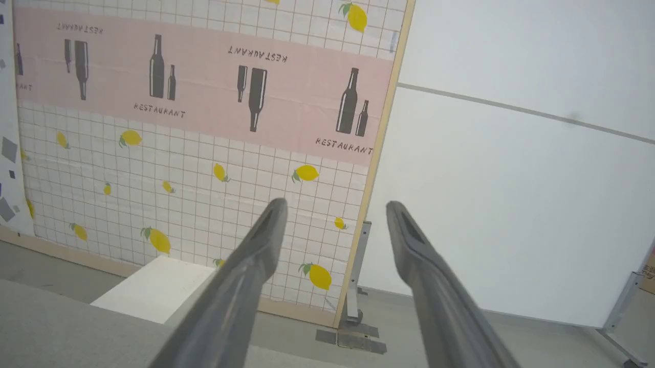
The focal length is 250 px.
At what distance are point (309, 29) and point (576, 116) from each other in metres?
0.94

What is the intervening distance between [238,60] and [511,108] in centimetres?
91.1

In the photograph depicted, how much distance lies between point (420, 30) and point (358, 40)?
26.7 cm

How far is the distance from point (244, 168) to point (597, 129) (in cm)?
121.8

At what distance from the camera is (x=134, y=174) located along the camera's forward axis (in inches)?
33.57

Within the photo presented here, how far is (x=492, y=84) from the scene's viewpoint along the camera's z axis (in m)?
0.84

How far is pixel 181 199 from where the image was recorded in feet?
2.82

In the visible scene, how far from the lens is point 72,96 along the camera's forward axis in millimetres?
805

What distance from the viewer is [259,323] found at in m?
0.89

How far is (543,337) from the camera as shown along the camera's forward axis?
1.04 metres

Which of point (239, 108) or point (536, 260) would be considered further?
point (536, 260)

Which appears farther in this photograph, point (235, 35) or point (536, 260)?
point (536, 260)

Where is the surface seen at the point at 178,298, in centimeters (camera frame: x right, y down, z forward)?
(-44.6, 34.8, 74.4)

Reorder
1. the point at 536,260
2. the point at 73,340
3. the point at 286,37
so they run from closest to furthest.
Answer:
the point at 73,340 → the point at 286,37 → the point at 536,260

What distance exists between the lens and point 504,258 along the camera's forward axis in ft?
3.22

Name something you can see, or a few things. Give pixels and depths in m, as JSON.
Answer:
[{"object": "white wall", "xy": [511, 204], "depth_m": 0.929}]

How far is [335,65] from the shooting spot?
722mm

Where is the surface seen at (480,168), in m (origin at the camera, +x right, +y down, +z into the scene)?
(0.555, -0.053, 0.910)
